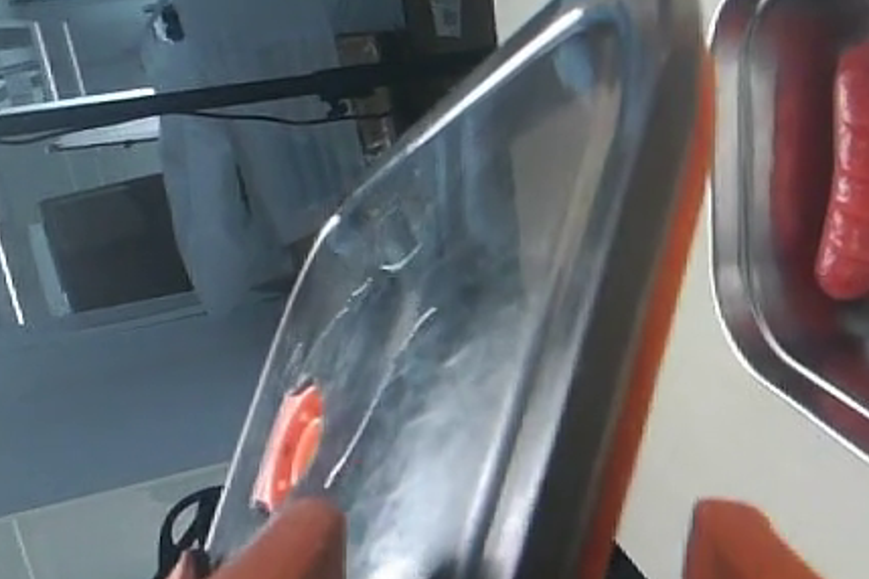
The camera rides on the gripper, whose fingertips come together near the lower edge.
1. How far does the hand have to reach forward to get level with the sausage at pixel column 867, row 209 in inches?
~10.0 in
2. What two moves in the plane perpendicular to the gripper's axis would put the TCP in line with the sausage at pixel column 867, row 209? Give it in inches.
Right: 5.1 in / down: 0.9 in
